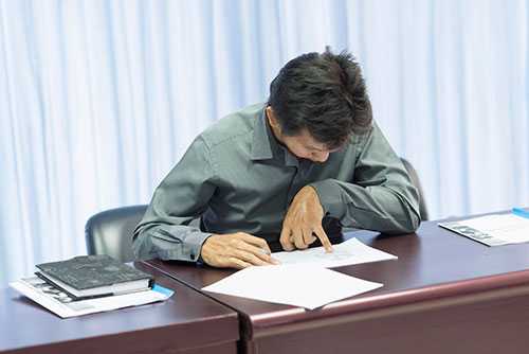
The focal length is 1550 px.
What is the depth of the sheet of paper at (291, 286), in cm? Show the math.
Endpoints: (202, 289), (382, 284)
Physical span ≈ 36.7 cm
Span in the image = sqrt((382 - 202)^2 + (289 - 284)^2) = 180 px
Distance = focal length * physical span / span in the image = 1550 * 36.7 / 180 = 316.0 cm
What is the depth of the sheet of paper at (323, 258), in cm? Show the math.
Endpoints: (272, 254), (396, 259)
Physical span ≈ 27.6 cm
Span in the image = sqrt((396 - 272)^2 + (259 - 254)^2) = 124 px
Distance = focal length * physical span / span in the image = 1550 * 27.6 / 124 = 345.0 cm
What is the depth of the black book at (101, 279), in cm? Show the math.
Endpoints: (35, 266), (152, 281)
Physical span ≈ 24.1 cm
Span in the image = sqrt((152 - 35)^2 + (281 - 266)^2) = 118 px
Distance = focal length * physical span / span in the image = 1550 * 24.1 / 118 = 316.6 cm
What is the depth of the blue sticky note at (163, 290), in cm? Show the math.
Endpoints: (153, 286), (172, 295)
Physical span ≈ 4.4 cm
Span in the image = sqrt((172 - 153)^2 + (295 - 286)^2) = 21 px
Distance = focal length * physical span / span in the image = 1550 * 4.4 / 21 = 324.8 cm
